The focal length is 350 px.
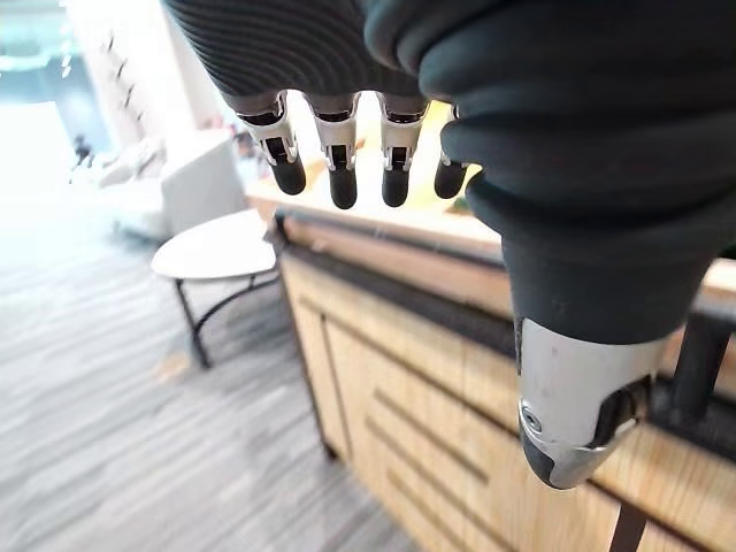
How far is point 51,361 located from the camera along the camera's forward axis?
1337mm

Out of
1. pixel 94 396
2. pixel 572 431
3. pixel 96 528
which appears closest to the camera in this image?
pixel 572 431

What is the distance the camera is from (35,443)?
985 mm

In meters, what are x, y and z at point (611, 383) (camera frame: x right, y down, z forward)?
(0.050, 0.021, 0.076)

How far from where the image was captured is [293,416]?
968mm

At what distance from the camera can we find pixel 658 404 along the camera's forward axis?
0.205 meters

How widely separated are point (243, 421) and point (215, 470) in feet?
0.468

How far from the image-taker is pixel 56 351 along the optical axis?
1.402 meters

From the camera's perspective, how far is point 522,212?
0.062 meters

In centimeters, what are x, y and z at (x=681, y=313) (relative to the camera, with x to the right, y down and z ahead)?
(5.7, 0.5, 6.5)

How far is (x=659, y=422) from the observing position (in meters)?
0.206

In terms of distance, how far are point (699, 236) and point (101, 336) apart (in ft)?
6.126

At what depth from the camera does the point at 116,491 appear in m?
0.835

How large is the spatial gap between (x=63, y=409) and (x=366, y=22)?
149.1 centimetres

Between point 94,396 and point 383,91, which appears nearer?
point 383,91

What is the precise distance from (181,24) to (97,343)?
1764mm

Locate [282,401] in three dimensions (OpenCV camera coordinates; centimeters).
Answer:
(-28.0, 33.8, 102.1)

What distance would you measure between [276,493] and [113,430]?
567 millimetres

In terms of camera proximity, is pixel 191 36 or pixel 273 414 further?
pixel 273 414

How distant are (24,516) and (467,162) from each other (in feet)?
4.111

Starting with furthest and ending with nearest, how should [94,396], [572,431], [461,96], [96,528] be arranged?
1. [94,396]
2. [96,528]
3. [572,431]
4. [461,96]

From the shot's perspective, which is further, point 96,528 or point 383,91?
point 96,528

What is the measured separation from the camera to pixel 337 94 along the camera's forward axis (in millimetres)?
87
